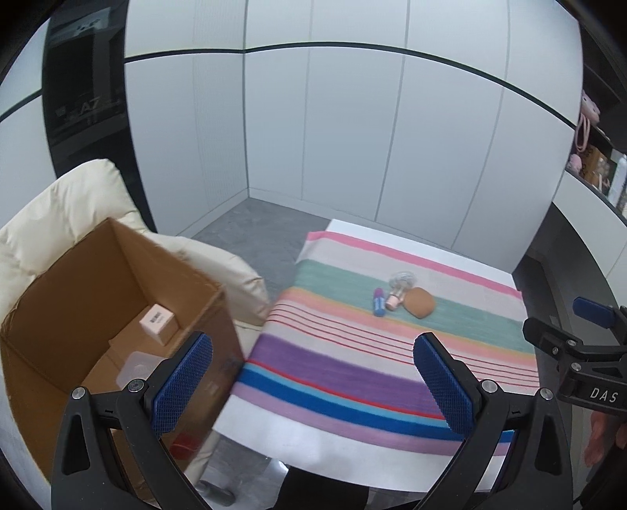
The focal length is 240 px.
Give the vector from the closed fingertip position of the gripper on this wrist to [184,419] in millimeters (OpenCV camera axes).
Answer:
(-141, 137, 69)

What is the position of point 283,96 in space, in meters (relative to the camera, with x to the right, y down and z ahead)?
(-0.152, -0.910, 1.065)

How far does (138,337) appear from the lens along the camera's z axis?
355 mm

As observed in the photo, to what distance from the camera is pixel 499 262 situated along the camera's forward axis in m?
1.054

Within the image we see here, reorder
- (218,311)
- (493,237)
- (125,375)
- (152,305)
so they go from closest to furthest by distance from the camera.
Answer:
(218,311) → (125,375) → (152,305) → (493,237)

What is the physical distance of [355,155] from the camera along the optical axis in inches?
44.31

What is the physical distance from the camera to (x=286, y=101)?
1.080 m

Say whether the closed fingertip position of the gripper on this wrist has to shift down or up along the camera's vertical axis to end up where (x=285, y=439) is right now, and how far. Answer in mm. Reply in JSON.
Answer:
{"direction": "down", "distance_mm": 187}

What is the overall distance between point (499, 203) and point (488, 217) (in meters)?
0.103

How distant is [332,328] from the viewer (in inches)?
14.89

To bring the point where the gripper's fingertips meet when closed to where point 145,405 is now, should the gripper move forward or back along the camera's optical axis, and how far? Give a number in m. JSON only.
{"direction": "back", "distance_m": 0.077}

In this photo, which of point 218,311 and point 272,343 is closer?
point 218,311

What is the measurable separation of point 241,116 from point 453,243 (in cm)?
143.9

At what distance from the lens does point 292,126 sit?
3.823ft

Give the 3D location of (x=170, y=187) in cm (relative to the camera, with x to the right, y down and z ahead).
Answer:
(-70.1, -38.3, 100.0)

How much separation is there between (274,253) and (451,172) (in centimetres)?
96.9

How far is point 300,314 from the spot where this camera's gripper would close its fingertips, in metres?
0.267

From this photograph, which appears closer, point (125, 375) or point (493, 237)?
point (125, 375)

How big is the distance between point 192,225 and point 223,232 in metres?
0.186

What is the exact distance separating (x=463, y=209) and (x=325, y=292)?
99.7cm

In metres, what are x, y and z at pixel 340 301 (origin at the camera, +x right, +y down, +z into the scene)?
(0.051, 0.064, 0.420)

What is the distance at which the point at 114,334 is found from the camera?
336 mm

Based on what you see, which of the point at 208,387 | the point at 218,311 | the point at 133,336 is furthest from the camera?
the point at 133,336

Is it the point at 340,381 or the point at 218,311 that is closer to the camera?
the point at 218,311

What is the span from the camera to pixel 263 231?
1.338 meters

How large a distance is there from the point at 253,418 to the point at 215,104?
136.3 centimetres

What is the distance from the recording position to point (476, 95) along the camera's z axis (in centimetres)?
65.2
